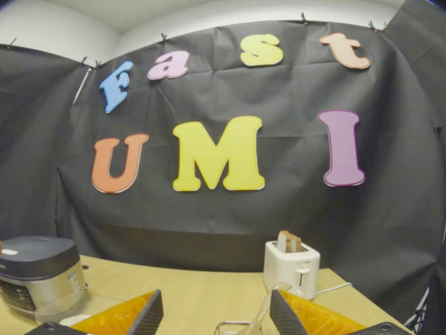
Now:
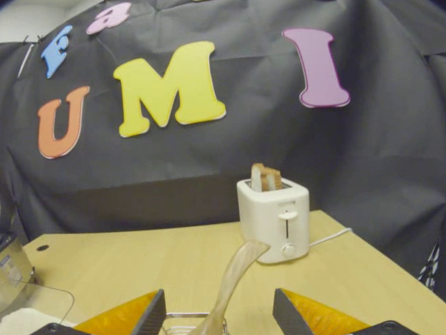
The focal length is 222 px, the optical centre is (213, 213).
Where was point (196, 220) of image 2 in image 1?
[226, 267]
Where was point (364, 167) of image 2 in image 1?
[369, 235]
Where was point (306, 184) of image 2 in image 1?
[319, 249]
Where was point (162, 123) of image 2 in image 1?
[212, 186]
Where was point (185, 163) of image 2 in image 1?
[225, 221]
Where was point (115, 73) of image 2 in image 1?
[175, 131]
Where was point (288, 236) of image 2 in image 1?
[301, 285]
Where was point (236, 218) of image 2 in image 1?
[261, 269]
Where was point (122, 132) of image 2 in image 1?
[175, 186]
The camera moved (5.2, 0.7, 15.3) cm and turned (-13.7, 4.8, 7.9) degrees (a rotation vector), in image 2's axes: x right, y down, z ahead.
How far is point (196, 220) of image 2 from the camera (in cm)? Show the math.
In image 1: (226, 267)
Lens distortion: too large to triangulate
Depth by eye: about 71.5 cm
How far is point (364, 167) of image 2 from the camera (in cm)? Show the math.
In image 1: (369, 235)
Lens distortion: too large to triangulate
Depth by eye: about 52.5 cm
